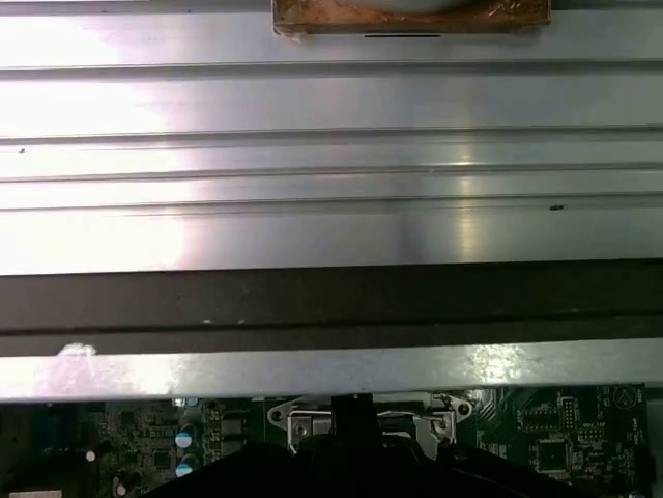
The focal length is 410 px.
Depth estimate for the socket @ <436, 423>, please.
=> Seen from the camera, the socket @ <436, 423> lies at a depth of 202 mm.
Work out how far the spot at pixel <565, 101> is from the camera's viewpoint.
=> Along the camera's viewing axis, the spot at pixel <565, 101> is 241 mm out.
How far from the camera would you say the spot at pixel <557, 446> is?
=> The distance between the lens and the spot at pixel <557, 446> is 208 mm.
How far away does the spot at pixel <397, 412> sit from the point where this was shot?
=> Seen from the camera, the spot at pixel <397, 412> lies at a depth of 202 mm.
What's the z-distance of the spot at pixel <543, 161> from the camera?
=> The spot at pixel <543, 161> has a depth from the camera of 244 mm.
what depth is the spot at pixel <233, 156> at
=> The distance from the camera to the spot at pixel <233, 156> is 238 mm.
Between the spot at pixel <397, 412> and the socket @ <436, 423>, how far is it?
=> The distance separating the socket @ <436, 423> and the spot at pixel <397, 412> is roughly 20 mm.
